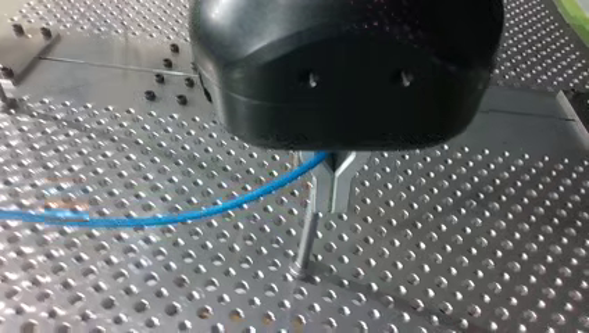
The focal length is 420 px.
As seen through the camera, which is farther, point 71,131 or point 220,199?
point 71,131

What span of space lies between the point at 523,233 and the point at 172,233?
276mm

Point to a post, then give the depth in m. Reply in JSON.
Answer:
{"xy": [306, 239], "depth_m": 0.271}

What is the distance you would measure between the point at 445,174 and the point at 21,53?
0.44 meters

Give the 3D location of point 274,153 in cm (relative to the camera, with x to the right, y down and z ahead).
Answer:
(-2.2, -2.4, 38.0)

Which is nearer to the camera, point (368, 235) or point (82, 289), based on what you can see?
point (82, 289)

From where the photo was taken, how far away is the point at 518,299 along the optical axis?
30.2 cm

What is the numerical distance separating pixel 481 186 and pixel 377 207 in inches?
4.07

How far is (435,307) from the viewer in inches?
11.45

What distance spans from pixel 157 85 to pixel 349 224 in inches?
9.68

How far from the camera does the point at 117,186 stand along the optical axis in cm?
33.4

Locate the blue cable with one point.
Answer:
[174,218]

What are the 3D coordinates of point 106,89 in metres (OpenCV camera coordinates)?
(-0.190, -0.089, 0.417)

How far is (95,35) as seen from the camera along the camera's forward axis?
1.584 ft

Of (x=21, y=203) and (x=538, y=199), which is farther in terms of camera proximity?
(x=538, y=199)

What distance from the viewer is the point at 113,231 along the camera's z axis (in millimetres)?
306

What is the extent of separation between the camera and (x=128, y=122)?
388mm

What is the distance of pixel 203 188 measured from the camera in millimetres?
343

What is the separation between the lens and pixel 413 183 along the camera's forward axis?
0.37 meters
